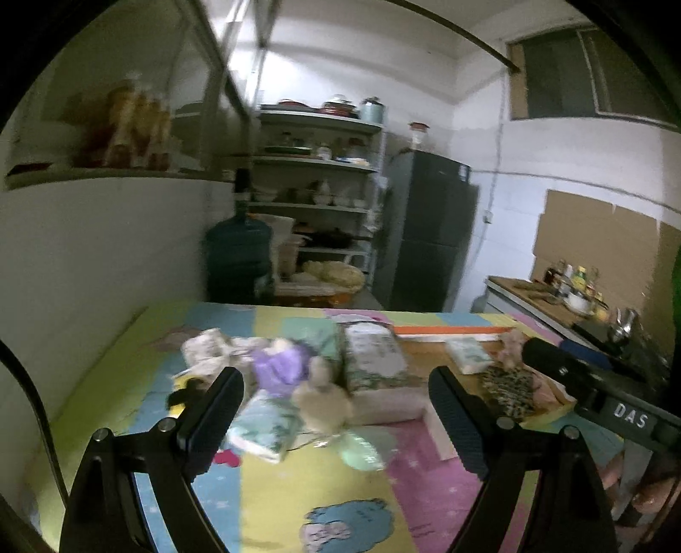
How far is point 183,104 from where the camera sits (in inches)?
23.85

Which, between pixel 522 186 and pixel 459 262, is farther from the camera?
pixel 459 262

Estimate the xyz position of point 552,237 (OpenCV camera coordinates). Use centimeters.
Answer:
(139.6, -38.7, 123.9)

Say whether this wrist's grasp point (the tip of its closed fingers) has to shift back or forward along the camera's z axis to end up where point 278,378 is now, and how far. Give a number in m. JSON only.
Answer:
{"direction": "forward", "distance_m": 0.091}

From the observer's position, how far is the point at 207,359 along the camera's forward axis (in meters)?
0.243

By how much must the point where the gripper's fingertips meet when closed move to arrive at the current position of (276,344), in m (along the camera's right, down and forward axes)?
(-0.056, 0.009, 0.096)

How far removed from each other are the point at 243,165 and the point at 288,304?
1.297 meters

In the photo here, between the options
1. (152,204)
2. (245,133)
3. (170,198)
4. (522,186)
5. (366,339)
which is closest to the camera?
(366,339)

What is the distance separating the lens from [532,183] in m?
1.362

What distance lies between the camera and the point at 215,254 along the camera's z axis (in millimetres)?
935

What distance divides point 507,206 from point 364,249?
1258 millimetres

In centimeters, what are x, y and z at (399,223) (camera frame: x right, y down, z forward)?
(47.8, -57.5, 196.4)

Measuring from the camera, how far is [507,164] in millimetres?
1568

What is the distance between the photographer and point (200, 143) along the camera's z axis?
891 mm

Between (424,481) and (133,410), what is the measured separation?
317 mm

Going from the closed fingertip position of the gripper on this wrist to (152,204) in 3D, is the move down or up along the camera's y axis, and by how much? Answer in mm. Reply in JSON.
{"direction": "up", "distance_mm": 237}

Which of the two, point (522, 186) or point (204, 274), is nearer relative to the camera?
point (204, 274)

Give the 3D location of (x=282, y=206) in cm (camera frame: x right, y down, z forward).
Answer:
(-46.0, -73.6, 202.4)

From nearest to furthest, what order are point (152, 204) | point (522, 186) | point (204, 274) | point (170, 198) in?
point (152, 204), point (170, 198), point (204, 274), point (522, 186)

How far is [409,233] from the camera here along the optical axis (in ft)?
6.350

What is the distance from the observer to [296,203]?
187.6 centimetres

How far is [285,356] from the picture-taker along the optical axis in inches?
8.80

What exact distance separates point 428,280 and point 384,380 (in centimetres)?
206.1

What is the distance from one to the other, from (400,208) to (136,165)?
6.172 feet

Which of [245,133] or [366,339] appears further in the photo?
[245,133]

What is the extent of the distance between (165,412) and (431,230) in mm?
2089

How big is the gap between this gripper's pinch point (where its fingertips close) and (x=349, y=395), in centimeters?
12.0
